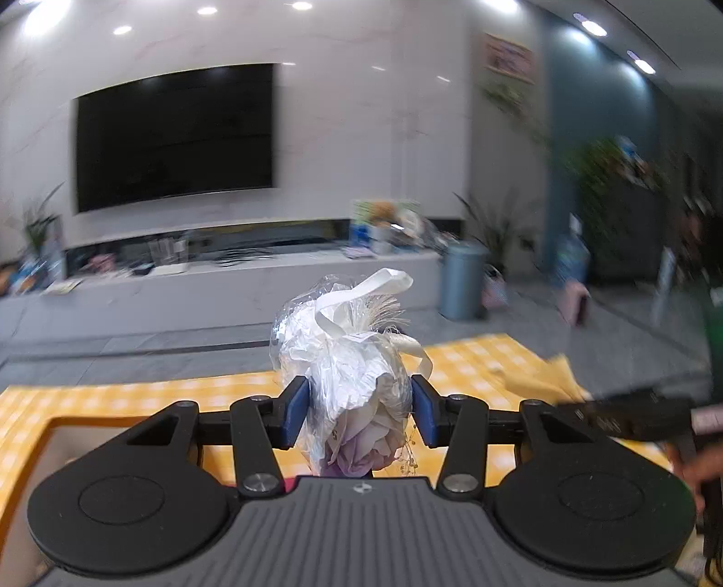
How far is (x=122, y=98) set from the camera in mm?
1183

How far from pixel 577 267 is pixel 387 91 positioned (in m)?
1.777

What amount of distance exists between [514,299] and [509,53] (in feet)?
5.626

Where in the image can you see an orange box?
(32, 436)

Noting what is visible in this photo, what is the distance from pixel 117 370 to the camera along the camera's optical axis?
3.768ft

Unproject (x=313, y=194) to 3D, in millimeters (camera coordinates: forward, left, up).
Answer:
(1748, 252, 526)

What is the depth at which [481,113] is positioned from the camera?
184.0 cm

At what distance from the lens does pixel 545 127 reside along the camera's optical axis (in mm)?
1983

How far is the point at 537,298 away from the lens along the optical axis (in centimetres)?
204.2

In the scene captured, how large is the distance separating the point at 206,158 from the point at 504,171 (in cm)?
179.5

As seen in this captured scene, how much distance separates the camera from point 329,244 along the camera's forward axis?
1.873m

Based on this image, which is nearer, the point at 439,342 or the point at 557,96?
the point at 439,342

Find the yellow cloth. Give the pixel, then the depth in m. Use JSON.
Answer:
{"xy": [543, 380], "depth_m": 0.514}

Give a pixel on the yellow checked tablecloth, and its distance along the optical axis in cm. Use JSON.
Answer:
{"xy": [469, 362], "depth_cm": 59.1}

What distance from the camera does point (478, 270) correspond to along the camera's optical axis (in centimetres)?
164.6

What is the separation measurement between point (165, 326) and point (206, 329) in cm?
22.7

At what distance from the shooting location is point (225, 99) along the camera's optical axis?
1.365 metres

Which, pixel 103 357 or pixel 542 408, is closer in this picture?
pixel 542 408

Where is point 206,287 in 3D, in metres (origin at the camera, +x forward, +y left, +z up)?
(1.507, 0.734, 0.031)

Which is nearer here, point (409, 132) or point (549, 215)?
point (409, 132)
